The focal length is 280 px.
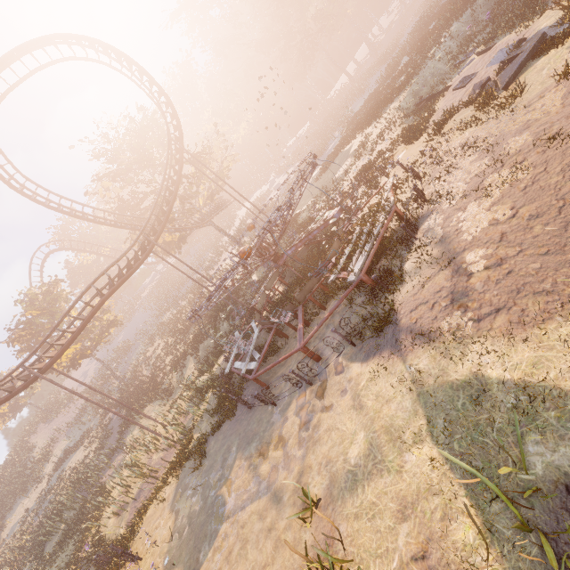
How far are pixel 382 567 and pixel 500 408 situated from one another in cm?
312

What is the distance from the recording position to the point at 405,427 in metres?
5.51

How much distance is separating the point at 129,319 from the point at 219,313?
48.3 meters

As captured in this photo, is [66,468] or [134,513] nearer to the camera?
[134,513]

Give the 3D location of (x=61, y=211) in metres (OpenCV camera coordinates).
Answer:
(-18.84, -6.20, 24.06)

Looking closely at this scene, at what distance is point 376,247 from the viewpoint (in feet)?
31.9

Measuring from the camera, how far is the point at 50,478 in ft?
110

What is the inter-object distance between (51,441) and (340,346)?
168 feet

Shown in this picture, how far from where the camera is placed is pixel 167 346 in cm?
3562

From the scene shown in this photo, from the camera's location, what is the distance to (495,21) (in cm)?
1664

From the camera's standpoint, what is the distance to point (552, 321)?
15.5ft

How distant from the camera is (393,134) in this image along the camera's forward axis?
750 inches

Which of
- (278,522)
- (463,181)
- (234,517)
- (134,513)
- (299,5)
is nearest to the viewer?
(278,522)

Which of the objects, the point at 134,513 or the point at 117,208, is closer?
the point at 134,513

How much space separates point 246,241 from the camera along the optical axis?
38500 millimetres

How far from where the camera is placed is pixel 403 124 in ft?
59.8

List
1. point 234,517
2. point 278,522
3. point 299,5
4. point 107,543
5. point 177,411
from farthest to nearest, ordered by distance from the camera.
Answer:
point 299,5 > point 177,411 > point 107,543 > point 234,517 > point 278,522

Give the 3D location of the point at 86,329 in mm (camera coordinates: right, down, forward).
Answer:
(-23662, 5264, 34031)

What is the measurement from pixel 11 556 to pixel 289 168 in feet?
193

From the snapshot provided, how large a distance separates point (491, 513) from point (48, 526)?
3578 cm

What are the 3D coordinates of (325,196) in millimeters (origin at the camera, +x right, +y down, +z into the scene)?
(3468, -7584, 24391)

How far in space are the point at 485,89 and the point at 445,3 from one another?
30250 mm

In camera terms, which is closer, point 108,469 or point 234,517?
point 234,517
